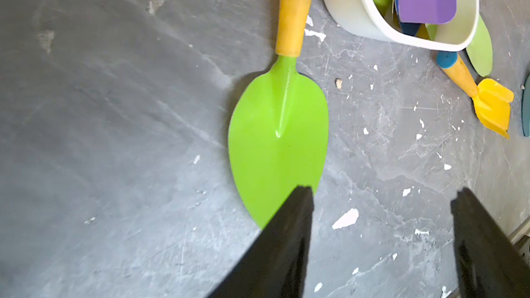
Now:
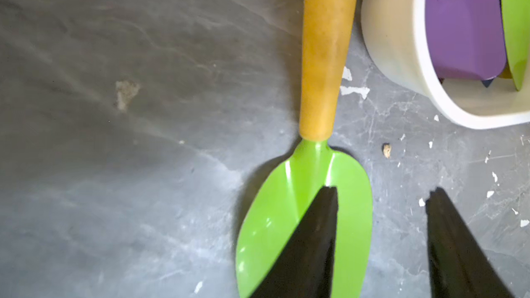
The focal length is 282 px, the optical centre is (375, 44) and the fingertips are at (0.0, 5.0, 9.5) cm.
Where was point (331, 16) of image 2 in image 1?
out of view
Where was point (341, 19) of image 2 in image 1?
out of view
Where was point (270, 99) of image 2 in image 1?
[254, 27]
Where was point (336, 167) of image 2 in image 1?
[300, 84]
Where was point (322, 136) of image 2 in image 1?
[293, 52]
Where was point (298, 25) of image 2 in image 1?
out of view
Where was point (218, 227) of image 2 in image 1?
[214, 116]
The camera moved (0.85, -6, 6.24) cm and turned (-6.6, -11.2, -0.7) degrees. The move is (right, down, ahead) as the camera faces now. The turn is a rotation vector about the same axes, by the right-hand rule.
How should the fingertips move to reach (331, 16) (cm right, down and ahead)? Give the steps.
Same point in image 1: out of view, so can't triangulate
Estimated depth: about 12.5 cm
Right of the camera = (x - centre x) * depth / focal length = (331 - 375) * 12.5 / 282 = -2.0 cm
Down from the camera = (y - centre y) * depth / focal length = (16 - 44) * 12.5 / 282 = -1.2 cm
Offset = (right, down, depth) - fingertips = (-2.0, -1.2, 12.5) - (0.0, 5.0, 9.5) = (-2.0, -6.2, 3.0) cm
If I closed now, would that point be between the fingertips? no
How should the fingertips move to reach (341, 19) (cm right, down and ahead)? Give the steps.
Same point in image 1: out of view, so can't triangulate
Estimated depth: about 12.8 cm
Right of the camera = (x - centre x) * depth / focal length = (341 - 375) * 12.8 / 282 = -1.5 cm
Down from the camera = (y - centre y) * depth / focal length = (19 - 44) * 12.8 / 282 = -1.1 cm
Offset = (right, down, depth) - fingertips = (-1.5, -1.1, 12.8) - (0.0, 5.0, 9.5) = (-1.5, -6.1, 3.3) cm
If I closed now, would that point be between the fingertips? no
